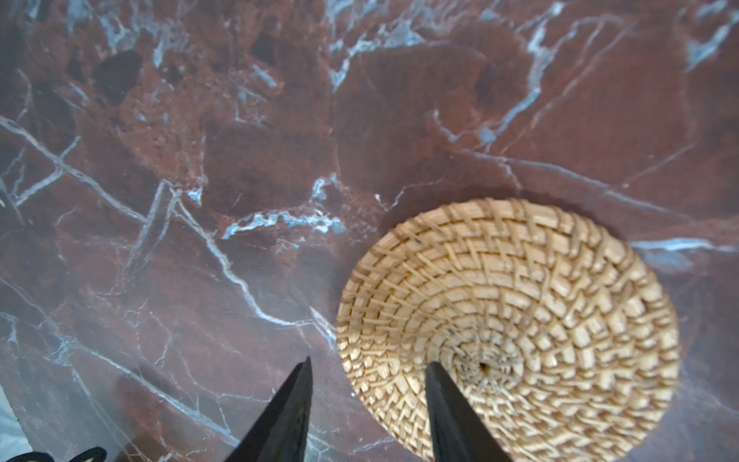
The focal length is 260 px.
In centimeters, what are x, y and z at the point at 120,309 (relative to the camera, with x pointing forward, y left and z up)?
(14.3, 13.7, -4.1)

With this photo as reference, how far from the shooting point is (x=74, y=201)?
129 mm

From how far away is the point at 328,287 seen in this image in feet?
0.339

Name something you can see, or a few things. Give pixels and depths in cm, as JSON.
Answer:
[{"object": "tan rattan coaster", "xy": [508, 328], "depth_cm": 8.3}]

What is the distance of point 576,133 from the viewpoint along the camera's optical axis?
7.0 cm

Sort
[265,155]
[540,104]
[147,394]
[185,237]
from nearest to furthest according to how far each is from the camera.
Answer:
[540,104] → [265,155] → [185,237] → [147,394]

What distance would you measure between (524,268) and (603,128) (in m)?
0.040

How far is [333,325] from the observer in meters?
0.107

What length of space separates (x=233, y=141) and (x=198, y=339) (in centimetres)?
9.8

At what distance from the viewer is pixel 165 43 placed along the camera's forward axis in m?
0.093

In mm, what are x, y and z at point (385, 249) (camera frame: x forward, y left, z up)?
(88, -6, -6)

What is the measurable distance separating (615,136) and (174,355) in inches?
8.12

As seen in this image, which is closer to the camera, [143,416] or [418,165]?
[418,165]

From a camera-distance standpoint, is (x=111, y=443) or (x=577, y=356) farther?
(x=111, y=443)

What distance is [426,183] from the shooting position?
8.3 centimetres

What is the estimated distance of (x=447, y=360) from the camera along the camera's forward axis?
3.65 inches

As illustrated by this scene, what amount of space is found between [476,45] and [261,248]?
0.321 feet

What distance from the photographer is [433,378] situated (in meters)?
0.084
